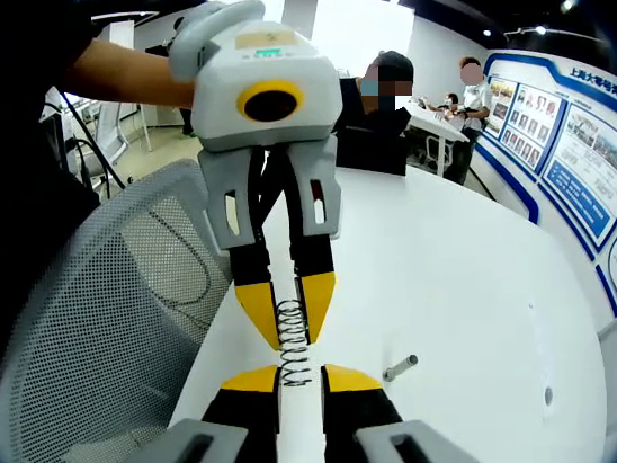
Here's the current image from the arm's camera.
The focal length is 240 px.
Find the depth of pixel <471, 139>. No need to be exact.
184 cm.

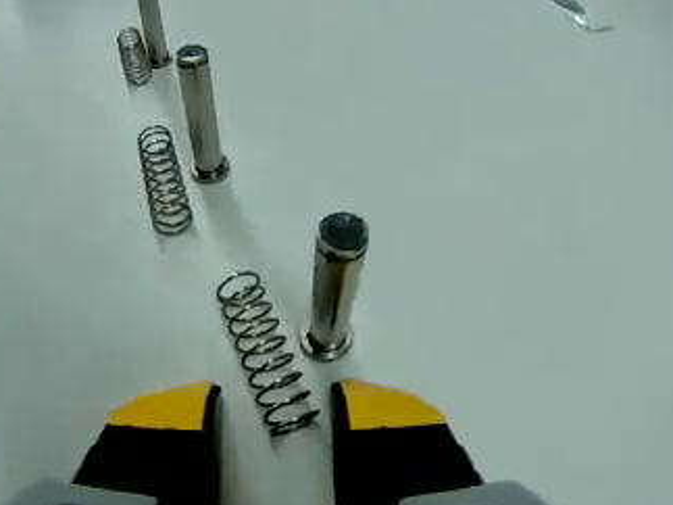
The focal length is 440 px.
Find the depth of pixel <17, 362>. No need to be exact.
12 cm.

